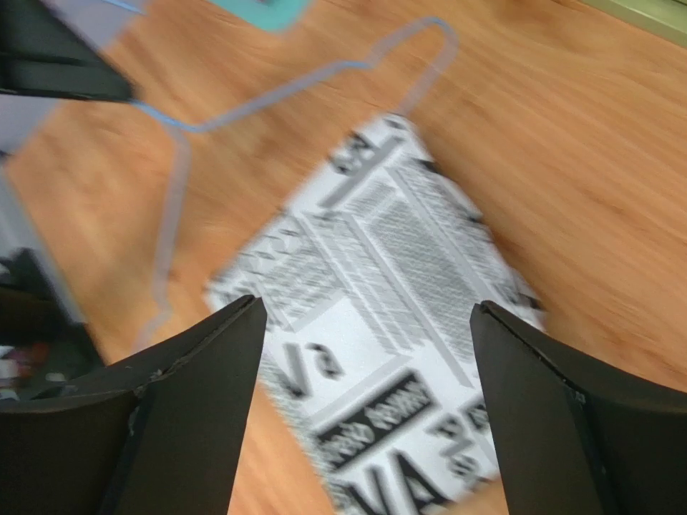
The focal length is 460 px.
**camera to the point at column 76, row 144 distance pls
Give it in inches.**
25.0

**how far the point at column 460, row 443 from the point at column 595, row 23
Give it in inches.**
14.4

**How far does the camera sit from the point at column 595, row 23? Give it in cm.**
38.3

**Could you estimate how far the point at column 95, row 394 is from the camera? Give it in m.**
0.074

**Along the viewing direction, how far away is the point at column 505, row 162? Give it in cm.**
38.8

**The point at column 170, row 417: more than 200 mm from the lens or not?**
no

